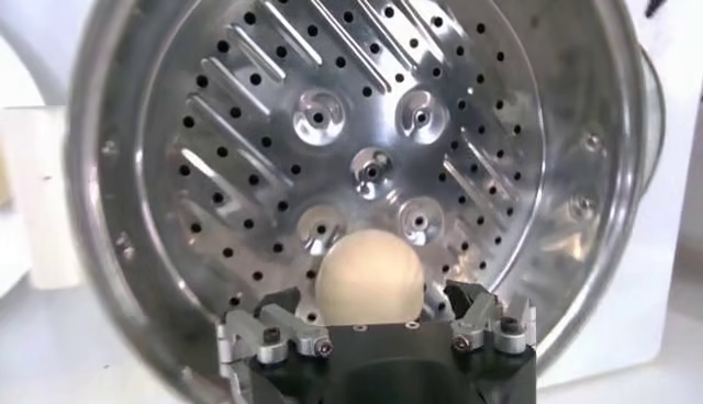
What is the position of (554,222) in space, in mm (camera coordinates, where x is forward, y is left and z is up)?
(268, -148, -10)

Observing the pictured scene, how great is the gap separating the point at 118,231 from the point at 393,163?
164 mm

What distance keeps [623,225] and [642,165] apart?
0.04 meters

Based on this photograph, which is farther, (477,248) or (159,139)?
(477,248)

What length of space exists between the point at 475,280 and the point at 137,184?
0.24 m

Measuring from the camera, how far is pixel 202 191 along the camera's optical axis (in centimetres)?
22.1

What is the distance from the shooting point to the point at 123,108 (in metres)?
0.16

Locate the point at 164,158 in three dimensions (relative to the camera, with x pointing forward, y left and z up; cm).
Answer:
(20.8, 11.0, 2.9)

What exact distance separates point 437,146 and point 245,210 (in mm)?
138

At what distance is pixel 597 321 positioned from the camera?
20.69 inches

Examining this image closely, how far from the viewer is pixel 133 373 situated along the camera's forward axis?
1.240 feet

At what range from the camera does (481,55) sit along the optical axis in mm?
250

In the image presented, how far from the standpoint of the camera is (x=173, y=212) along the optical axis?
0.22 m

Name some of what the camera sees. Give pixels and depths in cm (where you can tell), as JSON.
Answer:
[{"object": "tray", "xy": [242, 132], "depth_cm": 22.0}, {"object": "baozi", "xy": [369, 277]}]

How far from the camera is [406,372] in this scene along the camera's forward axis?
13.0 centimetres

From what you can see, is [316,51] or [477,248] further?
[477,248]

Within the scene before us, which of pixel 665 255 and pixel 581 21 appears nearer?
pixel 581 21

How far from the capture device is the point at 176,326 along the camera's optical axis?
0.670 ft
